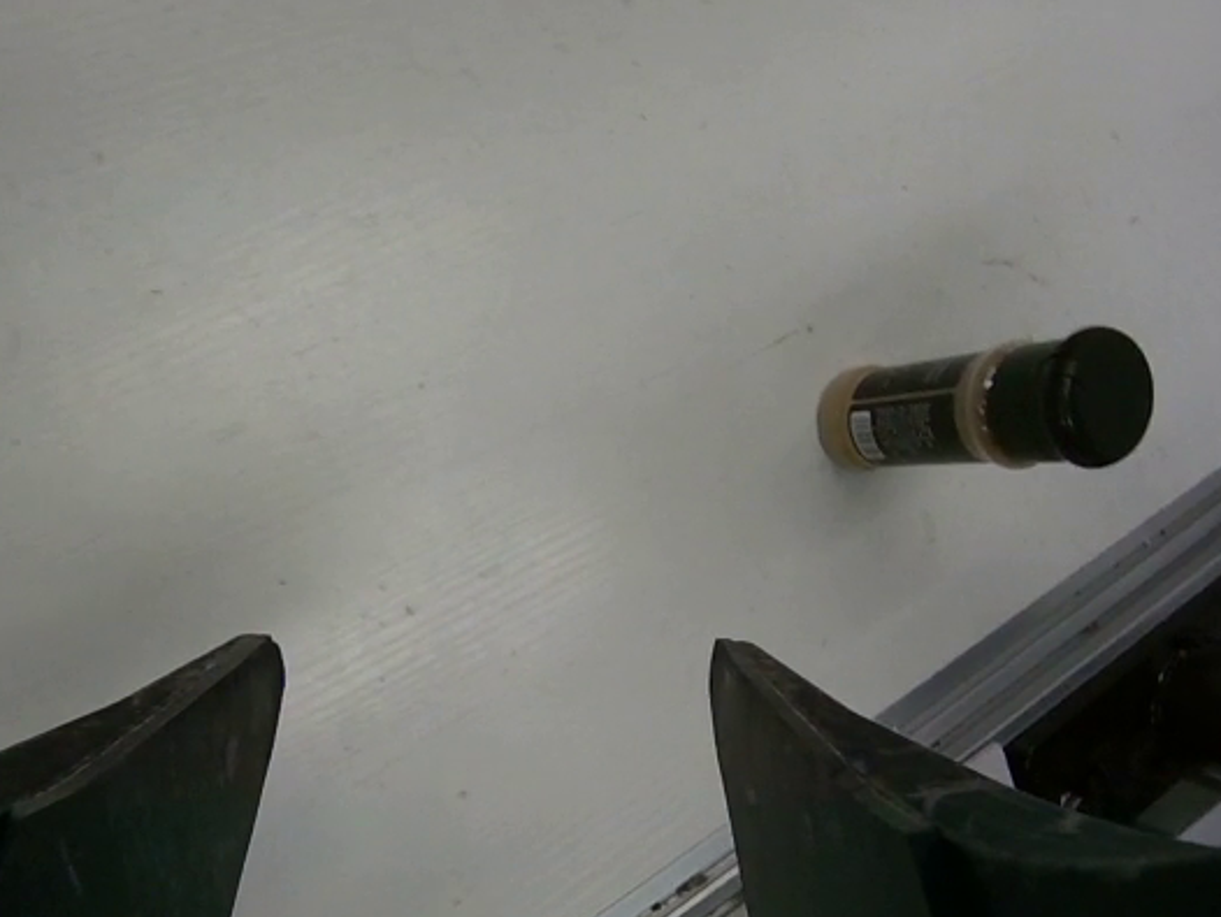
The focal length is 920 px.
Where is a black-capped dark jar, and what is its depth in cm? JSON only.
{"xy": [1068, 398], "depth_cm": 25.3}
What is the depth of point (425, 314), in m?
0.290
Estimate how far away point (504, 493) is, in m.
0.305
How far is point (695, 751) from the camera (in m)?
0.340
